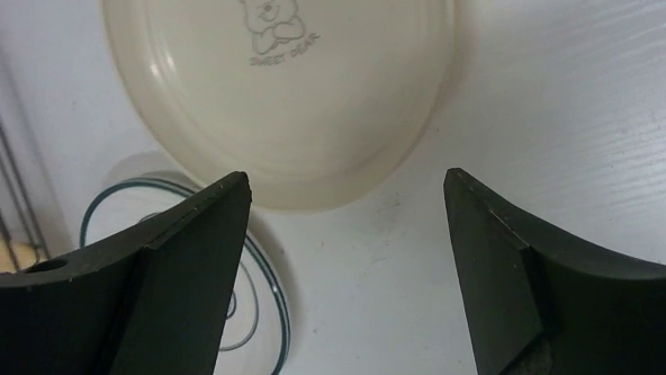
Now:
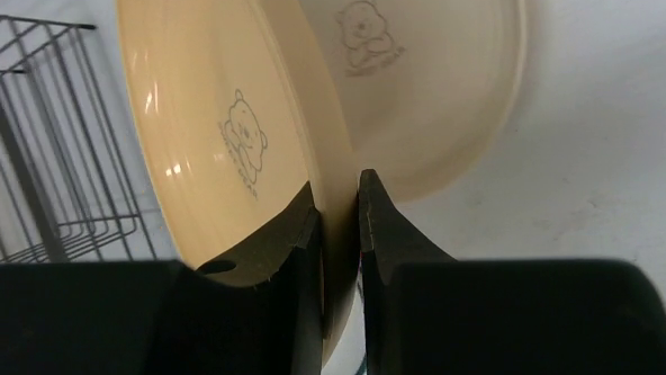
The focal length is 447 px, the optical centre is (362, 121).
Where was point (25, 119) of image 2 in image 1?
out of view
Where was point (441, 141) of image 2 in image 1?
[358, 139]
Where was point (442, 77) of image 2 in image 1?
[360, 69]
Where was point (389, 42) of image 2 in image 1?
[300, 27]
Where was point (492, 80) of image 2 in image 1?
[413, 75]
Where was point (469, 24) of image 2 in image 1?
[390, 11]
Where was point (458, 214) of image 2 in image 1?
[376, 217]
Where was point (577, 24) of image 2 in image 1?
[505, 18]
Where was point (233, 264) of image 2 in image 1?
on the gripper
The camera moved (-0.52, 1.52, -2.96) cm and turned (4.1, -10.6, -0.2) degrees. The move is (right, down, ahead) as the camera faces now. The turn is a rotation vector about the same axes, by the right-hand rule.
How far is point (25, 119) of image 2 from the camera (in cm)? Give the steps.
Match in image 1: out of view, so can't triangulate
Estimated depth ~ 55.4 cm
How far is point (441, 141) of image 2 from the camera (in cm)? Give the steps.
Match in image 1: (358, 139)
Lens distortion: small
Corrected for the turn = (358, 139) rotated by (-4.1, 10.6, 0.2) degrees = (442, 172)
Shift in y = 172 - 141 = 31 px
Pixels from centre = 172 - 121 = 51 px
Depth = (focal length * move down - pixels from centre * move ahead) / shift = (447 * 1.52 - 51 * (-2.96)) / 31 = (679.44 - (-150.96)) / 31 = 830.4 / 31 = 26.8 cm
